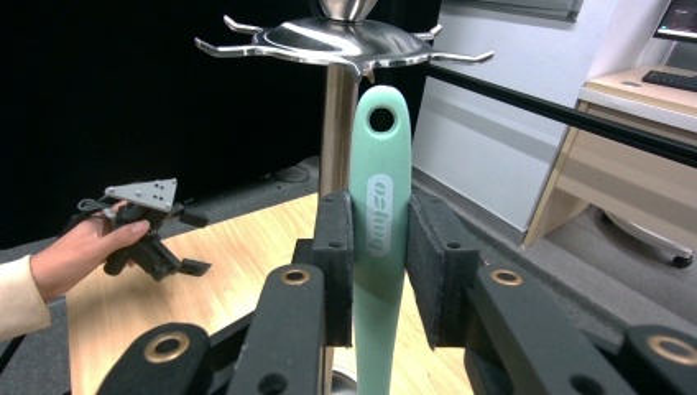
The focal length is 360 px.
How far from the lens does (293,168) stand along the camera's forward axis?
192.7 cm

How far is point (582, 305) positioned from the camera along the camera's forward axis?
131.7cm

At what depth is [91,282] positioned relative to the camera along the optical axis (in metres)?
0.531

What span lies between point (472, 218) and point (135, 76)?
1.513 m

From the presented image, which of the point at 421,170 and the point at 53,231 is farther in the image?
the point at 421,170

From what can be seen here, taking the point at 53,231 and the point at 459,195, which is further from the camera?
the point at 459,195

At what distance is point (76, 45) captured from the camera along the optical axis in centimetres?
105.7

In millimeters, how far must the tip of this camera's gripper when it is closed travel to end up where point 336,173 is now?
100

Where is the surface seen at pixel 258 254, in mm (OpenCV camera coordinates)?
(-148, 94, 600)

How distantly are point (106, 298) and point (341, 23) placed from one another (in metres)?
0.532

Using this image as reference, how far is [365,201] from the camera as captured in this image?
9.9cm

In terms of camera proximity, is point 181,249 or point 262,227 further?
point 262,227

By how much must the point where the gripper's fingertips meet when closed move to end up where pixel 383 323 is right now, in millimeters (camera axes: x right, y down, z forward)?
(4, 35, 12)

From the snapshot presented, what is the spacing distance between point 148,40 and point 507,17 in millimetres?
1284

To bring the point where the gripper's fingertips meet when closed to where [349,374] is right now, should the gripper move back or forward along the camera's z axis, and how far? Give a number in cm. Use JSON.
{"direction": "forward", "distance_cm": 31.2}

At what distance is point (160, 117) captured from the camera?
130.2 centimetres

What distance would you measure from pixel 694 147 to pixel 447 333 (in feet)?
3.506

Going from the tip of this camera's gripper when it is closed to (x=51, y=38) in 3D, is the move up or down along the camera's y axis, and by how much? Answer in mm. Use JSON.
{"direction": "up", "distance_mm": 468}

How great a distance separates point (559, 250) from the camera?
61.69 inches

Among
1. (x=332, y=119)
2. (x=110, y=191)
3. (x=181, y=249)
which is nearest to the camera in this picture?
(x=332, y=119)

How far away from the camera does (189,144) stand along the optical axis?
1.418 metres

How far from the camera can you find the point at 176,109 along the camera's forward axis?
1.321 m

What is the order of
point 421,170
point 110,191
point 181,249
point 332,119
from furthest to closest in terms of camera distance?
1. point 421,170
2. point 181,249
3. point 110,191
4. point 332,119

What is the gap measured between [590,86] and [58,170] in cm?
182.9

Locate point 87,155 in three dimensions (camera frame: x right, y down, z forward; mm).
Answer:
(-893, -148, 1220)

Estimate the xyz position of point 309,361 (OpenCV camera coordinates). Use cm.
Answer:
(-0.5, 2.3, 5.0)

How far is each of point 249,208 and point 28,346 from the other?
853 mm
